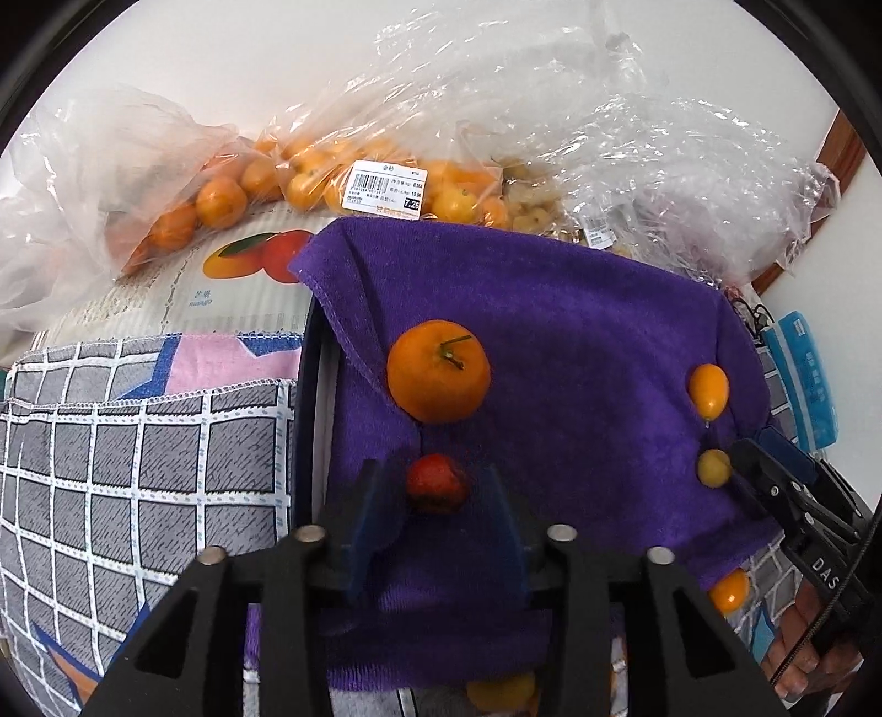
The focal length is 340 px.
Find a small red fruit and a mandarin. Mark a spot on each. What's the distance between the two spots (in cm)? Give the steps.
Small red fruit: pixel (437, 484), depth ~ 12.1 cm
Mandarin: pixel (439, 371), depth ~ 12.4 cm
Gap across the image ~ 4.1 cm
Depth gap = 12.4 - 12.1 = 0.3 cm
Total distance = sqrt(gap across the image**2 + depth gap**2) = sqrt(4.1**2 + 0.3**2) = 4.1 cm
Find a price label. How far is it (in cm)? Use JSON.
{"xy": [385, 192], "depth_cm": 19.3}
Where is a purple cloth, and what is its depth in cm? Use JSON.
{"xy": [579, 342], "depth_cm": 19.0}
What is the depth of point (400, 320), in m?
0.173
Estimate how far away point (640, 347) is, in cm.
19.8
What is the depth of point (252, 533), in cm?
11.3
